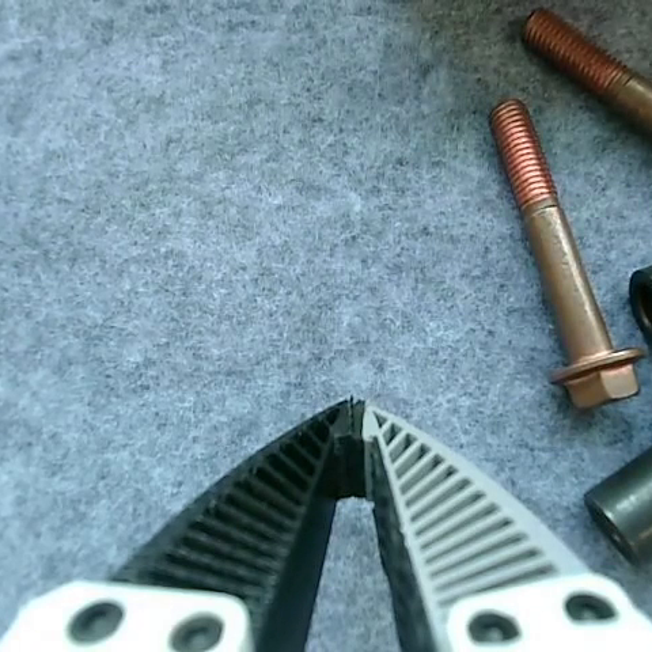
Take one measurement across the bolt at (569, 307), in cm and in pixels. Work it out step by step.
Real span ~ 6.0 cm
Edges: (498, 152), (612, 400)
Span in the image = sqrt((612 - 498)**2 + (400 - 152)**2) = 273 px
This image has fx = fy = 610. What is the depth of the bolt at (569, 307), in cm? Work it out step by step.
Depth = focal length * real span / span in the image = 610 * 6.0 / 273 = 13.4 cm
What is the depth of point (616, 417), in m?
0.132
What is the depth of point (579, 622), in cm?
7.1
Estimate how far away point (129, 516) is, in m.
0.131
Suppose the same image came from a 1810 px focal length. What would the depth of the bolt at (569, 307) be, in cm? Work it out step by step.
Depth = focal length * real span / span in the image = 1810 * 6.0 / 273 = 39.8 cm
